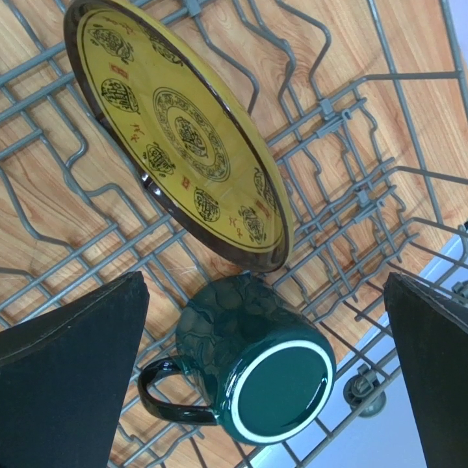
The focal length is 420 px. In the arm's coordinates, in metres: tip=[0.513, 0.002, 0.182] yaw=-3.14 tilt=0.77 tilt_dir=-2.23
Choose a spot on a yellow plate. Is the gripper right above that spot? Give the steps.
Yellow plate: at (181, 137)
Going straight down, the gripper lands at: (155, 202)
Gap right in the picture ≈ 0.004 m
Gap up in the picture ≈ 0.044 m
Picture right, in the arm's axes = (cos(yaw), sin(yaw)) = (cos(-3.14), sin(-3.14)) = (-1.000, -0.002)
Picture up, in the arm's axes = (-sin(yaw), cos(yaw)) = (0.002, -1.000)
Move = gap right * picture right + gap up * picture up = 0.004 * (-1.000, -0.002) + 0.044 * (0.002, -1.000) = (-0.004, -0.044) m
Goal = tip + move = (0.513, 0.002) + (-0.004, -0.044) = (0.509, -0.042) m
Length of the move = sqrt((-0.004)^2 + (-0.044)^2) = 0.044 m
Lined up (within 0.02 m)? 0.044 >= 0.02, so no
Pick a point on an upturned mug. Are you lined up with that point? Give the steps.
Upturned mug: at (259, 356)
Going straight down, the gripper lands at: (155, 202)
Gap right in the picture ≈ 0.029 m
Gap up in the picture ≈ -0.076 m
Picture right, in the arm's axes = (cos(yaw), sin(yaw)) = (cos(-3.14), sin(-3.14)) = (-1.000, -0.002)
Picture up, in the arm's axes = (-sin(yaw), cos(yaw)) = (0.002, -1.000)
Move = gap right * picture right + gap up * picture up = 0.029 * (-1.000, -0.002) + (-0.076) * (0.002, -1.000) = (-0.029, 0.076) m
Goal = tip + move = (0.513, 0.002) + (-0.029, 0.076) = (0.484, 0.078) m
Length of the move = sqrt((-0.029)^2 + 0.076^2) = 0.081 m
Lined up (within 0.02 m)? 0.081 >= 0.02, so no
